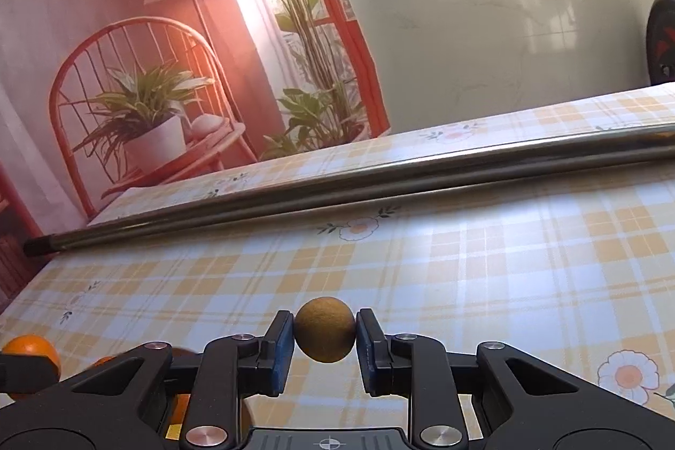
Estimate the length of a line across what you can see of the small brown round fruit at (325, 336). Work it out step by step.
True size: about 2.3 cm
Edge pixels: (325, 296), (325, 363)
Apparent size = 363 - 296 = 67 px
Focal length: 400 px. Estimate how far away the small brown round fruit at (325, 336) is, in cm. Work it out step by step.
Depth = focal length * true size / apparent size = 400 * 2.3 / 67 = 13.7 cm
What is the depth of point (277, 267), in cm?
30.1
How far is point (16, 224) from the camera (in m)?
0.616
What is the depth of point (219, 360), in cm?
8.4
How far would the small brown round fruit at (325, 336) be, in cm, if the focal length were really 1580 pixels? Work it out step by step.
Depth = focal length * true size / apparent size = 1580 * 2.3 / 67 = 54.2 cm
